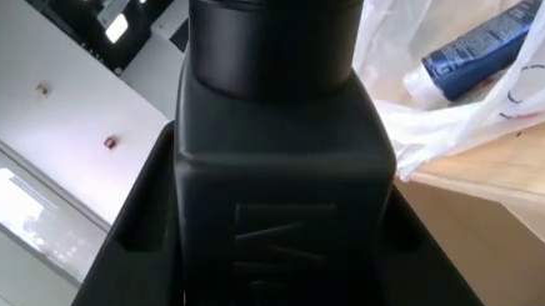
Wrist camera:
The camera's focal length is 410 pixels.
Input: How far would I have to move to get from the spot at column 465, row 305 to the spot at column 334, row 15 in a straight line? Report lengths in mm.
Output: 54mm
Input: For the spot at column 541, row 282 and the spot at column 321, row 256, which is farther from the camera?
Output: The spot at column 541, row 282
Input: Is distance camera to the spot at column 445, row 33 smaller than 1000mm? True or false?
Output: True
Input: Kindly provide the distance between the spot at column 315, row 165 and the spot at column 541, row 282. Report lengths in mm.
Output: 1500mm
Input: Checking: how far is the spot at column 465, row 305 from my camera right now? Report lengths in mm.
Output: 74mm
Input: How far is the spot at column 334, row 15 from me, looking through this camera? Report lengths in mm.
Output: 68mm
